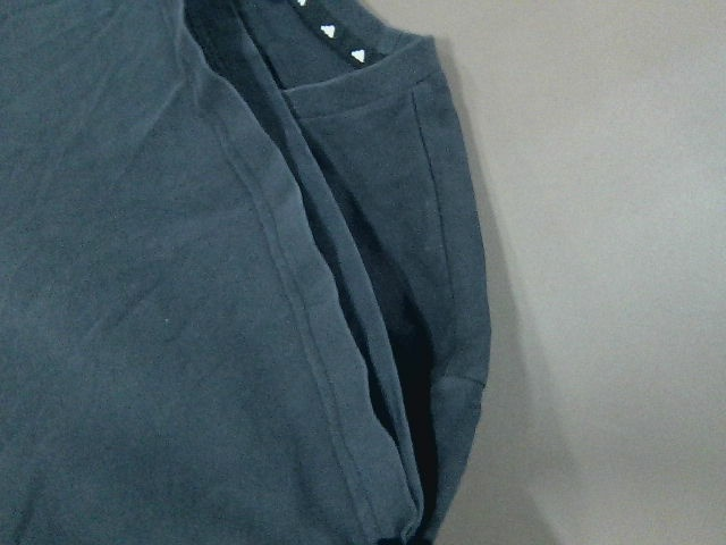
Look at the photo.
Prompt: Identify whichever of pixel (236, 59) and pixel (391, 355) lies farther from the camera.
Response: Pixel (236, 59)

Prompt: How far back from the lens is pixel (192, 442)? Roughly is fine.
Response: Approximately 23 cm

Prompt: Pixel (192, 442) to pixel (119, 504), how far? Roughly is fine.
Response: Approximately 4 cm

